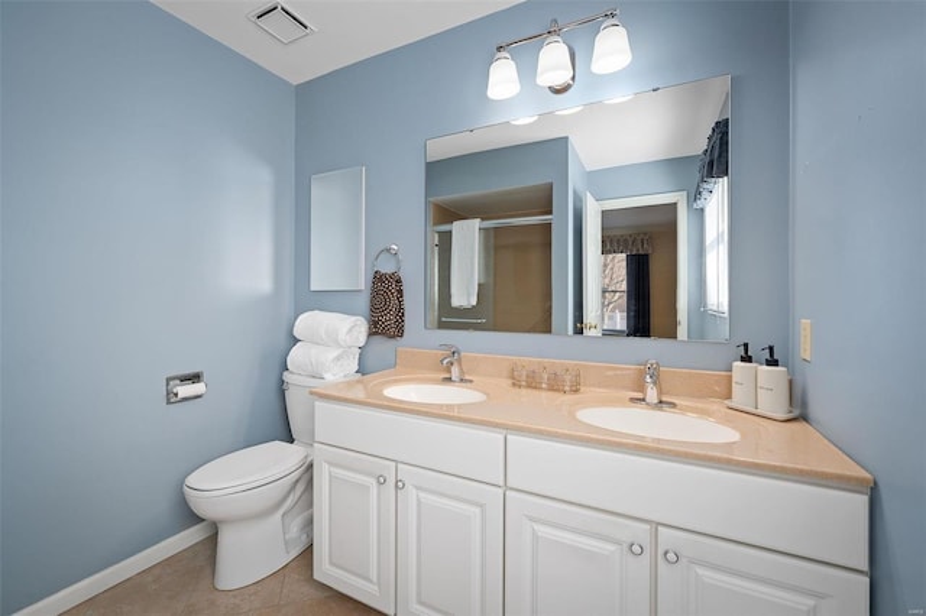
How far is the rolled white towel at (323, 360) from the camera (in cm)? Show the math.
Opposite edges: (286, 357), (358, 365)
Actual span ≈ 36.8 cm
Span in the image = sqrt((358 - 286)^2 + (365 - 357)^2) = 72 px
Focal length ≈ 380 px
Distance = focal length * actual span / span in the image = 380 * 36.8 / 72 = 194.2 cm
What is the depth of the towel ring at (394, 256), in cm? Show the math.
Opposite edges: (388, 244), (388, 271)
Actual span ≈ 13.6 cm
Span in the image = 271 - 244 = 27 px
Distance = focal length * actual span / span in the image = 380 * 13.6 / 27 = 191.4 cm
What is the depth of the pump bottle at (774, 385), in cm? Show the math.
Opposite edges: (773, 345), (773, 415)
Actual span ≈ 20.0 cm
Span in the image = 415 - 345 = 70 px
Distance = focal length * actual span / span in the image = 380 * 20.0 / 70 = 108.6 cm
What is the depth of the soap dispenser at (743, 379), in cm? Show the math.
Opposite edges: (744, 342), (743, 407)
Actual span ≈ 19.8 cm
Span in the image = sqrt((744 - 743)^2 + (407 - 342)^2) = 65 px
Distance = focal length * actual span / span in the image = 380 * 19.8 / 65 = 115.8 cm
